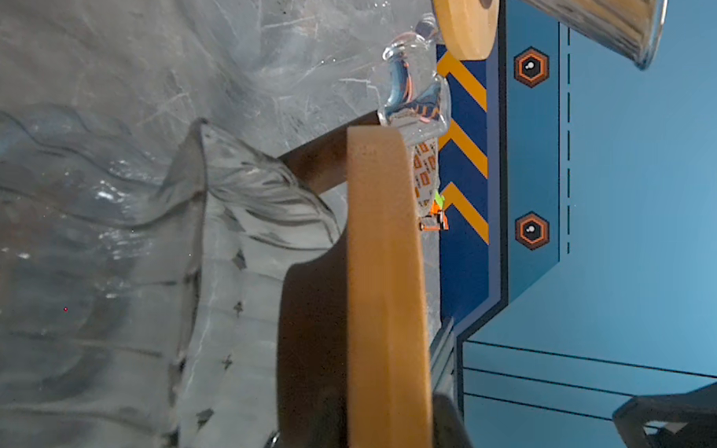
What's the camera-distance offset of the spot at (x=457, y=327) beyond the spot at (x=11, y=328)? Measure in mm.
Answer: Roughly 644 mm.
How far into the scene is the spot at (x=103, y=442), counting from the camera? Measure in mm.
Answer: Roughly 111 mm.
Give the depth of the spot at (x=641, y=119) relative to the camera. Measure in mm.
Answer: Roughly 602 mm.
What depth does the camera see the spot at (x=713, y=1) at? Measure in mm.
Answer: Roughly 542 mm.
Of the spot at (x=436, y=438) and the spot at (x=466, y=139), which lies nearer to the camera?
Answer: The spot at (x=436, y=438).
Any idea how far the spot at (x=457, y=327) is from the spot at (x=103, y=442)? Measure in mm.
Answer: Roughly 681 mm.
